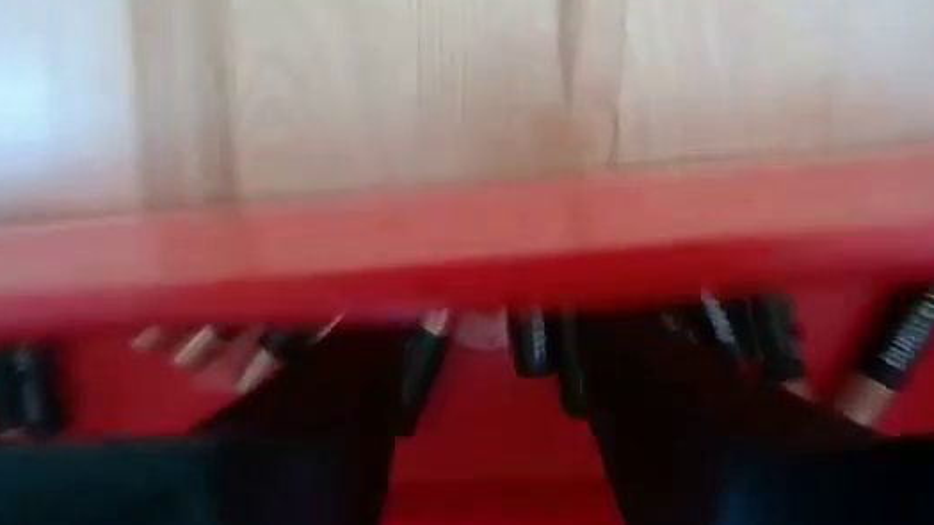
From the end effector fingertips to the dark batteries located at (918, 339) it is 10.0cm.
